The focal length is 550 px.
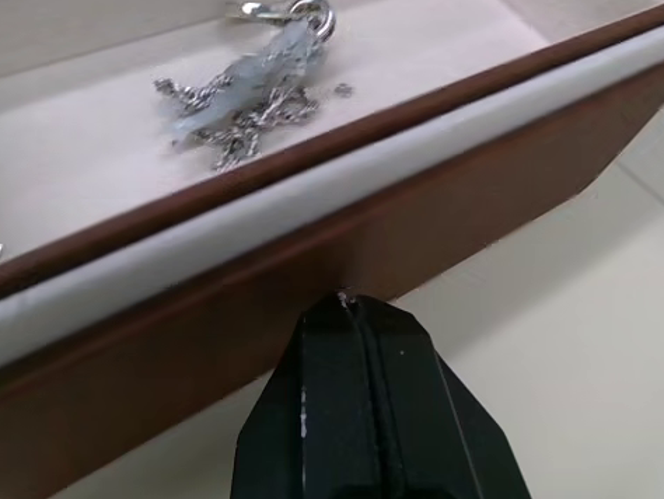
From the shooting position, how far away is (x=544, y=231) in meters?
0.157

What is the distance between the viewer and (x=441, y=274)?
0.141 metres

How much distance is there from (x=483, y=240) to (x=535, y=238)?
22mm

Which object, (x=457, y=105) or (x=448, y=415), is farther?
(x=457, y=105)

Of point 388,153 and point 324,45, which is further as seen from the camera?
point 324,45

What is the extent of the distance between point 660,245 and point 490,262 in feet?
0.183

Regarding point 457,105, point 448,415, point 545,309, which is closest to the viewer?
point 448,415

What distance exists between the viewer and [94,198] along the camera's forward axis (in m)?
0.118

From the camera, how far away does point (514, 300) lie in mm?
140

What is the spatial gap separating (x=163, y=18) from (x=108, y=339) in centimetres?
10.6

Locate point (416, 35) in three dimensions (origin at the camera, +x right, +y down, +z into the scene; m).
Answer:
(0.026, -0.065, 0.170)

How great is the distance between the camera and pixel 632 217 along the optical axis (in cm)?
16.7

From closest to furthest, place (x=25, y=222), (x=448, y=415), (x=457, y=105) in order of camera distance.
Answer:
(x=448, y=415), (x=457, y=105), (x=25, y=222)

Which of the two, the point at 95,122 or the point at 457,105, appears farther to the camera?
the point at 95,122

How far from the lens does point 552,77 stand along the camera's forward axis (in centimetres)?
9.3

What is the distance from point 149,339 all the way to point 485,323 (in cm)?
8.9

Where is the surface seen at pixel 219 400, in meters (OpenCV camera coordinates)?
(-0.023, 0.030, 0.109)

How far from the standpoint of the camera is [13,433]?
0.070 meters

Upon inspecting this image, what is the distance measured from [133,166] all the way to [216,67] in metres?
0.038

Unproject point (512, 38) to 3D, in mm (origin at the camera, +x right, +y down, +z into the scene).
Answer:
(56, -66, 175)

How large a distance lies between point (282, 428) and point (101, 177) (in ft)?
0.273

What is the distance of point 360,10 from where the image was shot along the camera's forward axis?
17.1 cm

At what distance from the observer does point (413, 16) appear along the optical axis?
0.175 meters
